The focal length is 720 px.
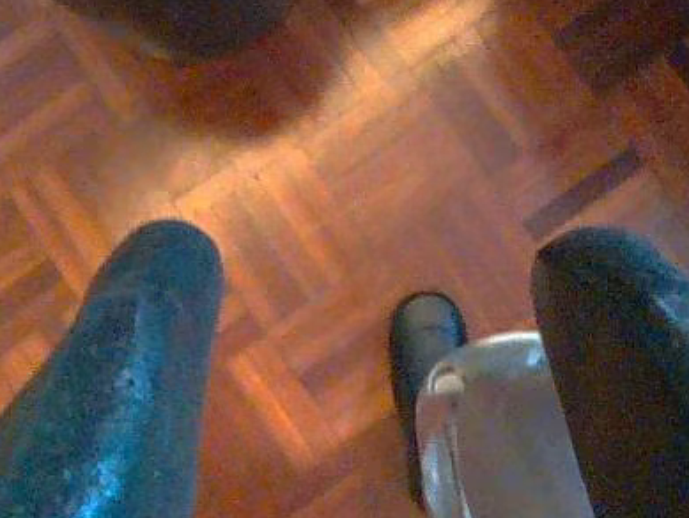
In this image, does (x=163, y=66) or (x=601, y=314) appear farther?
(x=163, y=66)

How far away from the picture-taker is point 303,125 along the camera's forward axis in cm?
64.5

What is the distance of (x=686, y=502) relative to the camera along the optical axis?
6.9 cm

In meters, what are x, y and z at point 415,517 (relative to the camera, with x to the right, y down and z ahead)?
(0.061, 0.227, 0.639)

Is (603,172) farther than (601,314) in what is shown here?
Yes

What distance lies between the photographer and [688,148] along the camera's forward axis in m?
0.639

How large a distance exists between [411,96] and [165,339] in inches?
23.59

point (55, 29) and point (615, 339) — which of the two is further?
point (55, 29)

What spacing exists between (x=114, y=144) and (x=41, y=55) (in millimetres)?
112

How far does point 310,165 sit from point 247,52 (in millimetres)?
121

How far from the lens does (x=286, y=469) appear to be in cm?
64.1

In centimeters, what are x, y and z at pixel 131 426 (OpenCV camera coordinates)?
(-1.9, 1.5, 6.2)

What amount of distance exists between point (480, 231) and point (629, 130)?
0.535 ft

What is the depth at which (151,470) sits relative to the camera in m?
0.064

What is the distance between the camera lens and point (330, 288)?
25.22 inches

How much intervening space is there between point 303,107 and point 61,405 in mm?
603

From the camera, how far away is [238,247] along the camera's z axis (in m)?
0.642

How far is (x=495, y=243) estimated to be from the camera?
0.642 metres

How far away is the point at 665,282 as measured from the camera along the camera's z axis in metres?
0.080

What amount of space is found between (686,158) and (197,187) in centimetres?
44.3

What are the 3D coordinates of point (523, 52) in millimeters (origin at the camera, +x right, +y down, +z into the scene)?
(163, -189, 644)
